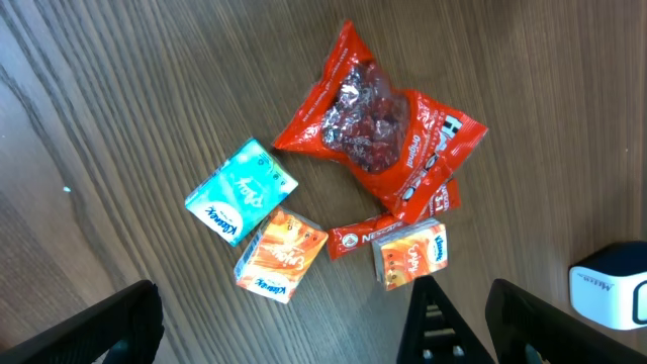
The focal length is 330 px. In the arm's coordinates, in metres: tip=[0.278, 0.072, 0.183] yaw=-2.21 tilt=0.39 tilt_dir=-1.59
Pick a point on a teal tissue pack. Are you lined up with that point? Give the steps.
Teal tissue pack: pixel (241, 190)
Where the gripper would land: (252, 177)
Offset right in the picture ~ -0.009 m
Offset up in the picture ~ -0.009 m
Picture right, in the arm's axes = (cos(yaw), sin(yaw)) = (cos(-2.21), sin(-2.21)) = (-0.597, -0.803)
Picture up, in the arm's axes = (-sin(yaw), cos(yaw)) = (0.803, -0.597)
Move = offset right * picture right + offset up * picture up = -0.009 * (-0.597, -0.803) + (-0.009) * (0.803, -0.597) = (-0.002, 0.013) m
New position = tip + move = (0.278, 0.072) + (-0.002, 0.013) = (0.276, 0.085) m
Distance to move = sqrt((-0.002)**2 + 0.013**2) = 0.013 m
Lined up (within 0.02 m)? 0.013 < 0.02, so yes
